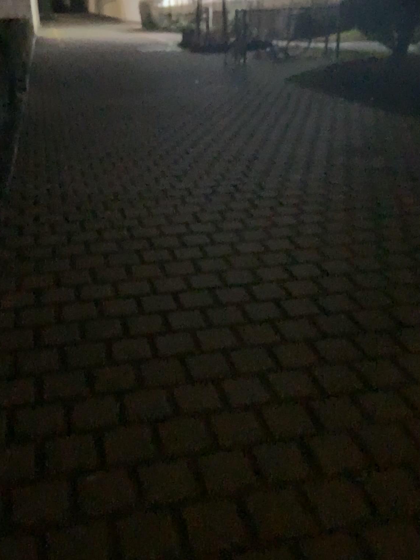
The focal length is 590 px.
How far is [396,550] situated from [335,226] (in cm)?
259

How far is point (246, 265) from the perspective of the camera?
348cm

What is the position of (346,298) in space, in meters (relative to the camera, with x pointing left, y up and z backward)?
(-0.71, -0.10, -3.12)

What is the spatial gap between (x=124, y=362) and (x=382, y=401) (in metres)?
1.06

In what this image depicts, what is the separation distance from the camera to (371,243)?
3789 mm

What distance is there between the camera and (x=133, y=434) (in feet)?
7.03

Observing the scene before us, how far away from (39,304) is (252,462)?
57.9 inches

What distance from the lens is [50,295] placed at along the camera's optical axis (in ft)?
10.1

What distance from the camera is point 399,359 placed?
2.62 m

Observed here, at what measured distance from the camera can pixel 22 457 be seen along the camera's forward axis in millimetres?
2015

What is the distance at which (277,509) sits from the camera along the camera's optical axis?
1.85 metres

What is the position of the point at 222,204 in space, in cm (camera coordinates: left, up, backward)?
(-9, 57, -444)

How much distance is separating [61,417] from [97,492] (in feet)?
1.35

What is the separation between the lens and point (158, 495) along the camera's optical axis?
1.88 meters

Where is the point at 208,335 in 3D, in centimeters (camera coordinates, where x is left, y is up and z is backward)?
(1, -25, -277)

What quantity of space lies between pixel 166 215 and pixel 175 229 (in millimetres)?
276

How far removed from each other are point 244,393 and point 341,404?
375 mm

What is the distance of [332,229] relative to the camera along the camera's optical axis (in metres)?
4.00
